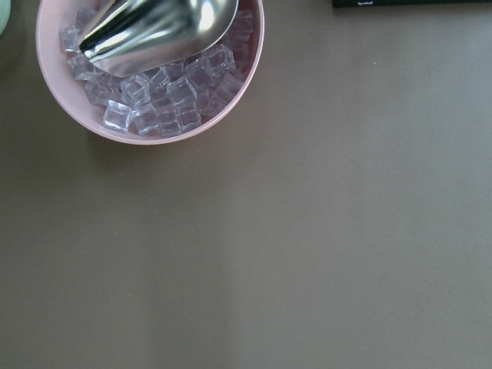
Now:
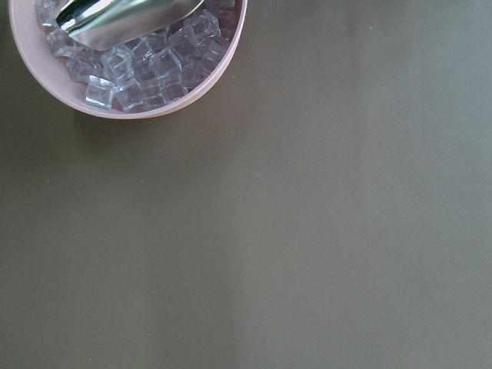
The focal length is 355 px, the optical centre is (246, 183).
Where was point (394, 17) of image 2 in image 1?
[397, 54]
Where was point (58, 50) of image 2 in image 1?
[78, 74]
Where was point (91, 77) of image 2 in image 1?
[110, 101]
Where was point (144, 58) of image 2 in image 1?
[161, 85]
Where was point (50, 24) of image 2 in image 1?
[72, 50]
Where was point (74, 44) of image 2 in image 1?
[95, 69]
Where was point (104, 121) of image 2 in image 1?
[116, 140]
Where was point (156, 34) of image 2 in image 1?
[174, 64]
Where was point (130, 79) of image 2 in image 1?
[146, 104]
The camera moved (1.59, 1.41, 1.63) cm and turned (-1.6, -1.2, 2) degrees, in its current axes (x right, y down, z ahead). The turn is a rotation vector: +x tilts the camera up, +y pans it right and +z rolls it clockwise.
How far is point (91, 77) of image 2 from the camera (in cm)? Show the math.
Match in image 1: (110, 101)
Lens distortion: small
Without the rotation = (110, 101) rotated by (1.6, 1.2, -2) degrees = (115, 96)
Parallax in x = 115 - 91 = 24 px
Pixels from centre = 115 - 246 = -131 px
Depth = (focal length · move right - pixels from centre · move ahead) / parallax = (355 · 1.59 - (-131) · 1.63) / 24 = (564.45 - (-213.53)) / 24 = 777.98 / 24 = 32.4 cm
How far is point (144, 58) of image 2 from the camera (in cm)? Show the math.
Match in image 1: (161, 85)
Lens distortion: small
Without the rotation = (161, 85) rotated by (1.6, 1.2, -2) degrees = (165, 78)
Parallax in x = 165 - 144 = 21 px
Pixels from centre = 165 - 246 = -81 px
Depth = (focal length · move right - pixels from centre · move ahead) / parallax = (355 · 1.59 - (-81) · 1.63) / 21 = (564.45 - (-132.03)) / 21 = 696.48 / 21 = 33.2 cm
